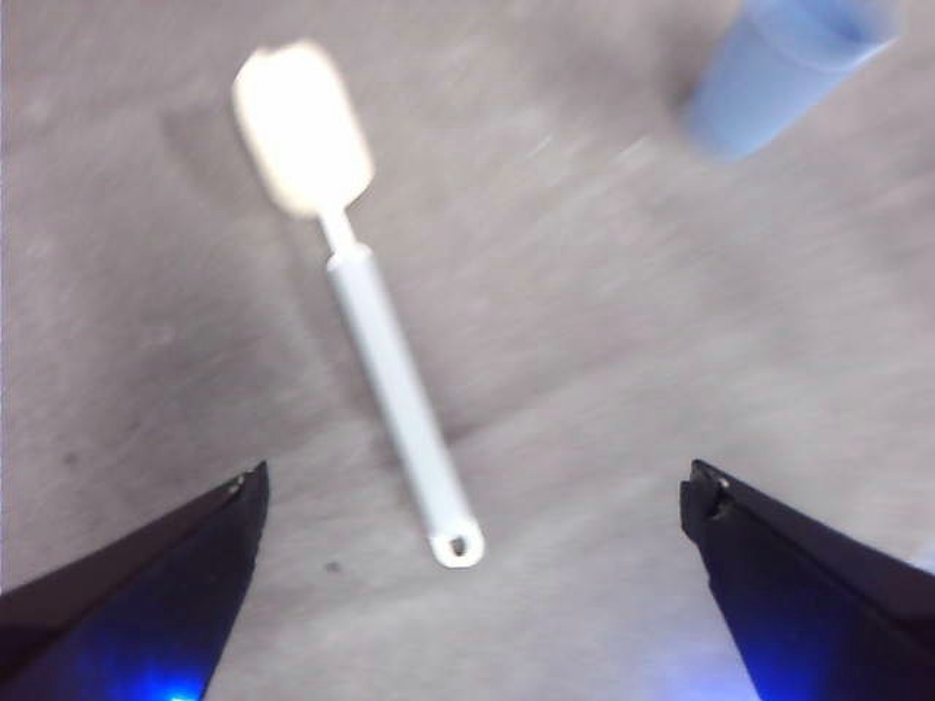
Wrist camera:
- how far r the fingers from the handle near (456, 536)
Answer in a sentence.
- From the fingertips, the distance to the handle near (456, 536) comes to 19.4 centimeters.
